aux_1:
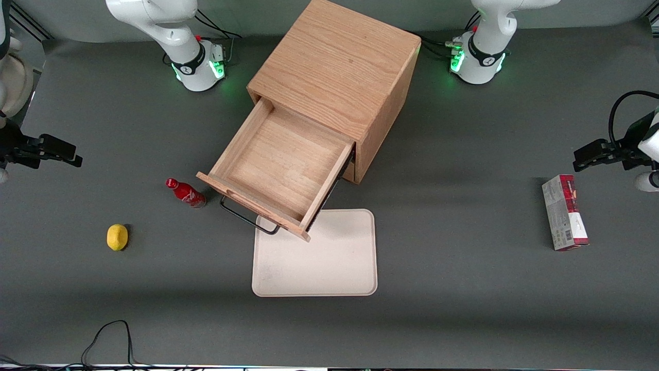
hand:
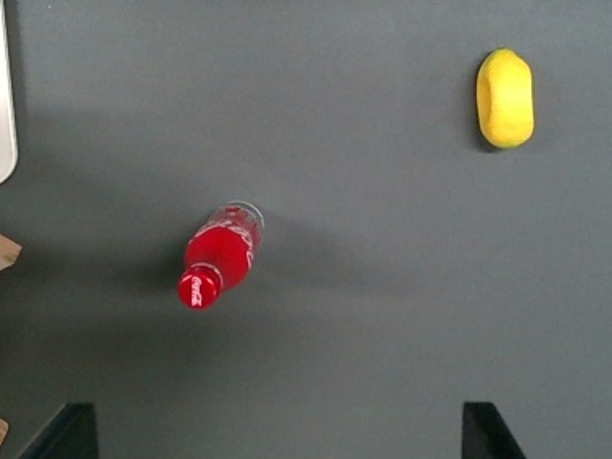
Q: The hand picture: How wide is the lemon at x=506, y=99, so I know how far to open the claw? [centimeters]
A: Something like 5.2cm.
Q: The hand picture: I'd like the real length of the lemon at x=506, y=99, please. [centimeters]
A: I make the lemon at x=506, y=99 about 8.8cm.
